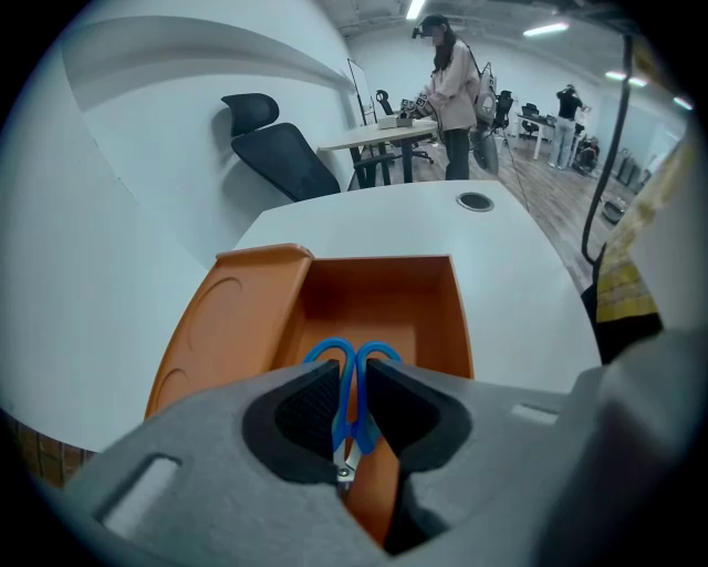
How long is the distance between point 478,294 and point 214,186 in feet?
2.468

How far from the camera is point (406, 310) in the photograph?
0.151 m

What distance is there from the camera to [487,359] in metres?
0.112

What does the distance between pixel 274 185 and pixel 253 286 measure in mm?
549

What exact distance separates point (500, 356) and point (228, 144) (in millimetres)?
915

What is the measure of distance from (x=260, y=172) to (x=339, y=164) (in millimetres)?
1287

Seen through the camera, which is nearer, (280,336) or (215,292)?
(280,336)

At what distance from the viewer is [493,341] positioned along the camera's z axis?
118 mm

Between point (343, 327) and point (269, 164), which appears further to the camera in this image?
point (269, 164)

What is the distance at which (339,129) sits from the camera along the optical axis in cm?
147.6

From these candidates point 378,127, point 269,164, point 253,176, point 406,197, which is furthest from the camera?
point 378,127

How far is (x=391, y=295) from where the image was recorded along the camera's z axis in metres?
0.163

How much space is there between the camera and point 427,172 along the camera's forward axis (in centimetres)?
170.7

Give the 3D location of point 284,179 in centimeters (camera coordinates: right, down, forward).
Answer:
(-26.4, -38.4, 55.5)

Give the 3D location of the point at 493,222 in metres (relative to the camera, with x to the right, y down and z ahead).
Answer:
(0.207, -0.086, 0.196)

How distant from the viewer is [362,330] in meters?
0.151

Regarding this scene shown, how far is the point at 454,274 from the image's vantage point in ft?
0.355

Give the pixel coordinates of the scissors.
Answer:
[349,408]
